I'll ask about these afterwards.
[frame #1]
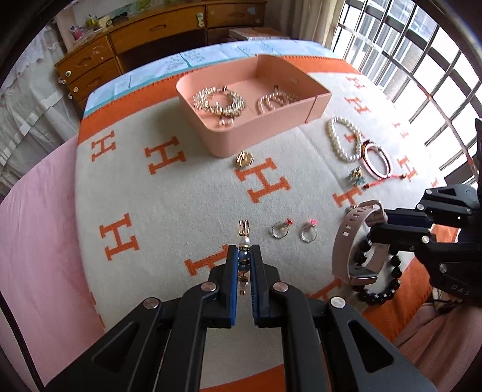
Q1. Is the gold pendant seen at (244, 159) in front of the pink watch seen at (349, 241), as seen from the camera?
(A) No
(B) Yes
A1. (A)

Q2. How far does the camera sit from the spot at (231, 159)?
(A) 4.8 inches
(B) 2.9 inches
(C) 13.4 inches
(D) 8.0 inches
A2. (D)

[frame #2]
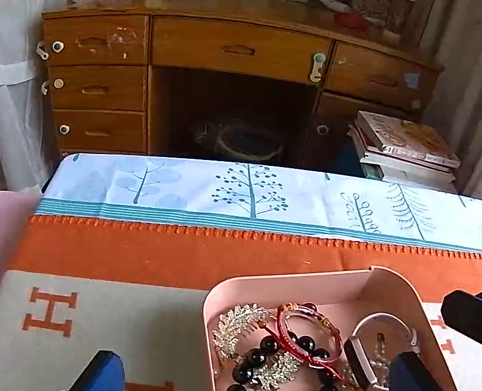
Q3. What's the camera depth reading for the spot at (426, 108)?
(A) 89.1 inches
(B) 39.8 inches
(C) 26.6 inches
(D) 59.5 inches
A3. (B)

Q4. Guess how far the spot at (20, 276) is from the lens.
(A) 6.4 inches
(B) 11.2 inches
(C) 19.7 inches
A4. (B)

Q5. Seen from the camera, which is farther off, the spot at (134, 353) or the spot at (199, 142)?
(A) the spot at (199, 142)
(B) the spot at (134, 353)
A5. (A)

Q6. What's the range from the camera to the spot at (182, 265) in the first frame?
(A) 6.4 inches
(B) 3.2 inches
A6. (A)

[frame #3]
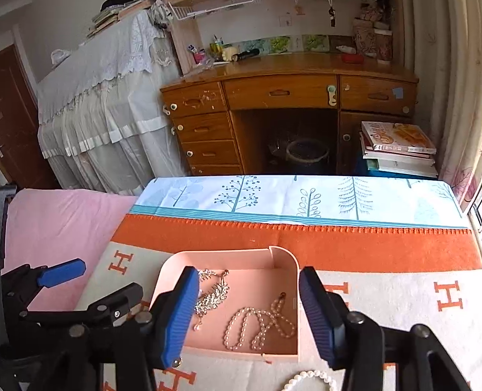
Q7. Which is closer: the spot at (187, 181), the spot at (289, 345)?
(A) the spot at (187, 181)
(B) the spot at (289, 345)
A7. (B)

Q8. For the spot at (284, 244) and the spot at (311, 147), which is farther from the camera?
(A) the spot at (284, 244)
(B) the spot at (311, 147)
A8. (B)

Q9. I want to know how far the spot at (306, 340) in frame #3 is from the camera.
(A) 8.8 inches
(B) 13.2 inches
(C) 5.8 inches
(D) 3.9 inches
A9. (A)

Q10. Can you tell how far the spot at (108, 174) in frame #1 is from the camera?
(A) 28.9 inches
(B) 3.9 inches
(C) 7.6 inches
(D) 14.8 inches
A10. (C)

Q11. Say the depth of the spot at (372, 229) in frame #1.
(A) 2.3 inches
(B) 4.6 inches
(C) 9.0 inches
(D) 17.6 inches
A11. (B)

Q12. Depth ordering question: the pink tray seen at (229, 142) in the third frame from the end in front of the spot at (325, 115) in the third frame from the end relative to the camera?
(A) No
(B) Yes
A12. (B)

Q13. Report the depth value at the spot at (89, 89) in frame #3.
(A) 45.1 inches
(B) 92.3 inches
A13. (A)

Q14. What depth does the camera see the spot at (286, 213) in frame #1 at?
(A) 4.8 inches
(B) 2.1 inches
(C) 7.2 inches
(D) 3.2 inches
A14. (C)

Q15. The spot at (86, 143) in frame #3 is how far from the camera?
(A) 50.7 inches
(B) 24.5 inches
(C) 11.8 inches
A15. (A)

